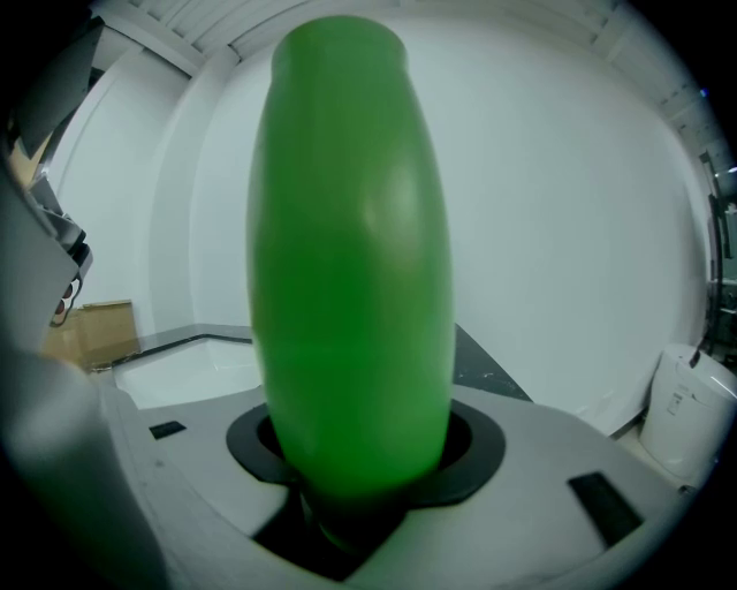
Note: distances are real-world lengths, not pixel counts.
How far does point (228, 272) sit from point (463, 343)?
2.324ft

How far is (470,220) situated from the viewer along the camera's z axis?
1.147ft

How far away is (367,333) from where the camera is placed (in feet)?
0.12

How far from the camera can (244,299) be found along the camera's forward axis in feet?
1.66

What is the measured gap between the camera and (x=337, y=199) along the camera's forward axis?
0.03 m

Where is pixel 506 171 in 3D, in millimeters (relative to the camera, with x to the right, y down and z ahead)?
(353, -309, 314)

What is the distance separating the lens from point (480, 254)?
0.35m

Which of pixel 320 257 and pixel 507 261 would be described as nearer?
pixel 320 257

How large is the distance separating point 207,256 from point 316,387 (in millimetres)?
815

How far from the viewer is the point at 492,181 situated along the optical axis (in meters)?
0.33

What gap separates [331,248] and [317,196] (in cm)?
1.2

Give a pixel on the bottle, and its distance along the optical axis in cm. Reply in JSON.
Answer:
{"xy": [351, 255], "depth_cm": 3.4}

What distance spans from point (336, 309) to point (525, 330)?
0.51 metres

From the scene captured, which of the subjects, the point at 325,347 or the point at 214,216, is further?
the point at 214,216

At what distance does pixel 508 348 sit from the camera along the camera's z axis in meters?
0.35

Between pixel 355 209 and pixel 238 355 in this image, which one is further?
pixel 238 355

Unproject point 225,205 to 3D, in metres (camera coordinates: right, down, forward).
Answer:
(-0.529, -0.328, 0.503)

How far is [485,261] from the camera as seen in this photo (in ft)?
1.15
